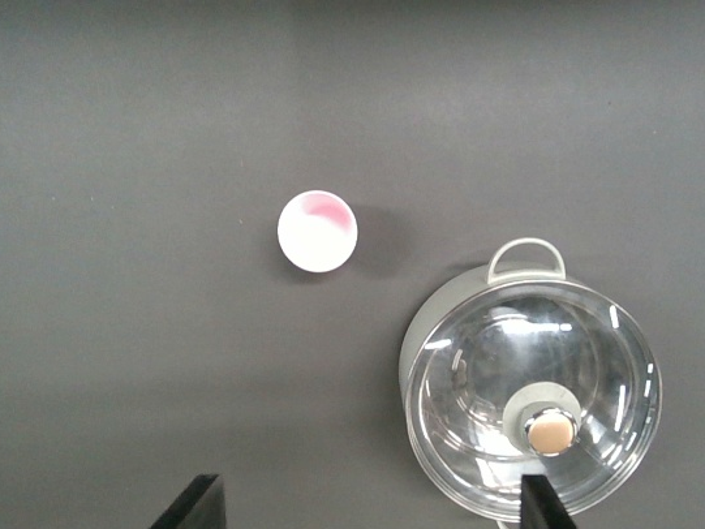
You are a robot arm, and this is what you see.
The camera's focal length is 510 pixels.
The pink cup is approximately 80 mm in width.
